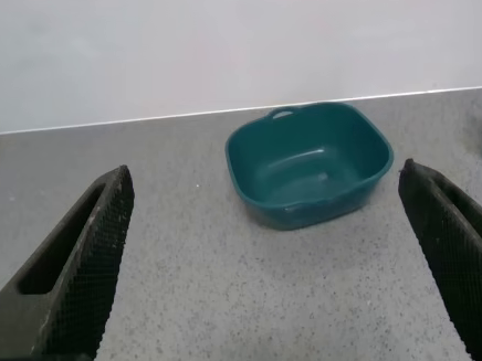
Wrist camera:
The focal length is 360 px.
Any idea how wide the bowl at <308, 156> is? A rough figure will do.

About 217 mm.

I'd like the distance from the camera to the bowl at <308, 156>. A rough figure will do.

Looks like 595 mm.

